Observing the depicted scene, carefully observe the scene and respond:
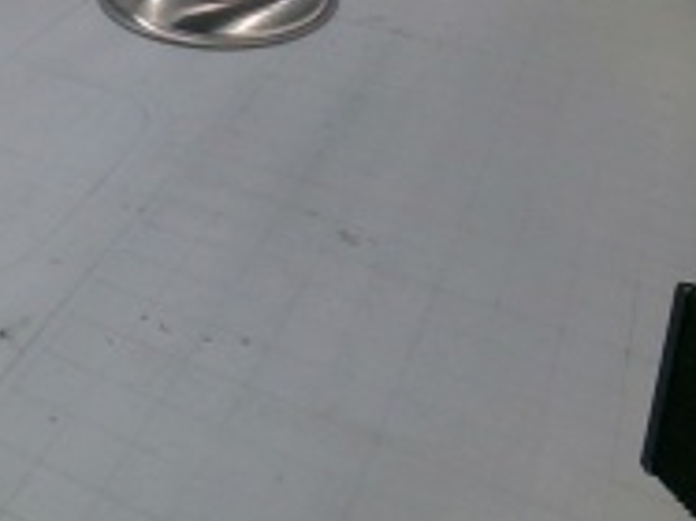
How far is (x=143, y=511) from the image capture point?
239 millimetres

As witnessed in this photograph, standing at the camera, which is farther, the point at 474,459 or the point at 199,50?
the point at 199,50

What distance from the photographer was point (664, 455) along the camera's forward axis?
9.8cm

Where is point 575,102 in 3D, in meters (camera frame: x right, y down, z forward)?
(0.114, -0.082, 0.453)

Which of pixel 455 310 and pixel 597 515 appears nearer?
pixel 597 515

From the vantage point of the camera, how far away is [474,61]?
1.554ft

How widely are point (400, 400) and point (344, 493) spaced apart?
0.044 m

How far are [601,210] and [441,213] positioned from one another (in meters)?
0.072

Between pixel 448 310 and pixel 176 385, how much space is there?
0.110 metres

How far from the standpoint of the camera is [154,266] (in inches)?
12.45

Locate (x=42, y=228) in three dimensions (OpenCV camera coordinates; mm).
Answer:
(-127, -13, 321)

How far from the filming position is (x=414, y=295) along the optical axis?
12.92 inches

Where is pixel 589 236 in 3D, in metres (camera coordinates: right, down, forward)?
(0.100, -0.010, 0.372)

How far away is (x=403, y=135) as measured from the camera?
16.09 inches

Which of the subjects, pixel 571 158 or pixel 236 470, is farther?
pixel 571 158

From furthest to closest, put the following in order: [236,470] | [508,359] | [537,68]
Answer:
1. [537,68]
2. [508,359]
3. [236,470]

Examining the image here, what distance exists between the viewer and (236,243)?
0.334m

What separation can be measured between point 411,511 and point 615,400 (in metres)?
0.092

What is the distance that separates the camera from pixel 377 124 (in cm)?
41.3

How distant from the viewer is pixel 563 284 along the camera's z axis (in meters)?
0.347

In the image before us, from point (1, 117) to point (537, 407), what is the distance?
27.4 centimetres

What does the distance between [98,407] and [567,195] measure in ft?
0.768

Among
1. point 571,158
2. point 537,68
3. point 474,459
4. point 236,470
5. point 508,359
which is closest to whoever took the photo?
point 236,470
